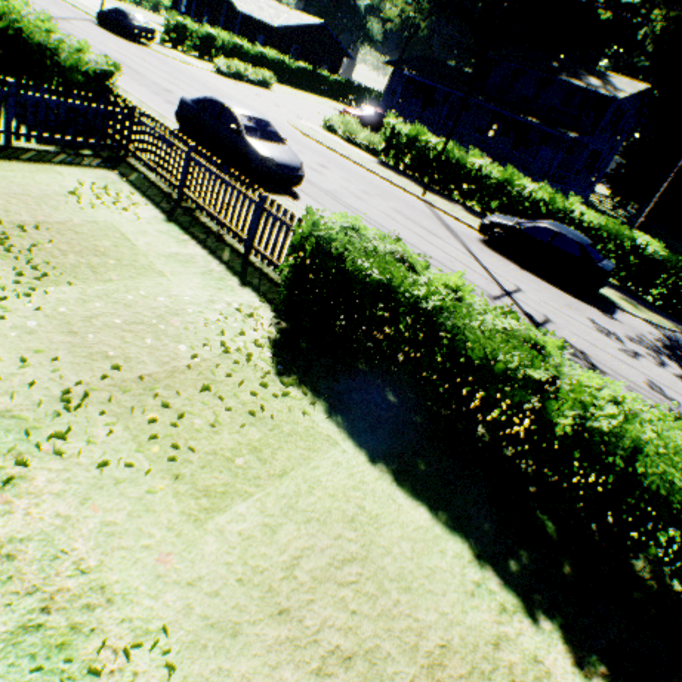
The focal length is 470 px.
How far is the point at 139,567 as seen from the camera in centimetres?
395

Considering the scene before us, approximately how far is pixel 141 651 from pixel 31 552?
112 centimetres

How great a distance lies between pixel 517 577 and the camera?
5.18 meters

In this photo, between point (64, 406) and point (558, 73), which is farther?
point (558, 73)

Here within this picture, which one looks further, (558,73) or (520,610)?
(558,73)

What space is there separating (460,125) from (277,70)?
18.1m

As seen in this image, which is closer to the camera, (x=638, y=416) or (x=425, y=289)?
(x=638, y=416)

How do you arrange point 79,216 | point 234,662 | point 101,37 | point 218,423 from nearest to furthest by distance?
point 234,662 → point 218,423 → point 79,216 → point 101,37

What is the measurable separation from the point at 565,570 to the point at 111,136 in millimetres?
12186

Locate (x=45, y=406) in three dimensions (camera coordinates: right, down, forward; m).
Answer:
(-2.92, 0.61, 4.83)

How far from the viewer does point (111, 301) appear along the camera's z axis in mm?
6583

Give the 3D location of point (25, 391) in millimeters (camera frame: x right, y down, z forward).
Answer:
(-3154, 471, 4892)

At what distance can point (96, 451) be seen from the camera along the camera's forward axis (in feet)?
15.2

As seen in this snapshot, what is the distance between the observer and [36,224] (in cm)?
738

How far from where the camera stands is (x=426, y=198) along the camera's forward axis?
20.3 meters

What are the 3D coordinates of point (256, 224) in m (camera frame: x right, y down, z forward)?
(-1.60, -2.27, 8.88)

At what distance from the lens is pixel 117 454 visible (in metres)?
4.68

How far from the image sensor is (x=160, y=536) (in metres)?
4.20

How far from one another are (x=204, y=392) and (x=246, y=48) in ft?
143

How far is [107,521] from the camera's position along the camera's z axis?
414cm

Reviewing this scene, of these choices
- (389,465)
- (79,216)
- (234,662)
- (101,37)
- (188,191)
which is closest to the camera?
(234,662)

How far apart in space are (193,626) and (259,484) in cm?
143

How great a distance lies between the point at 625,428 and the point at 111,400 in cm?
545
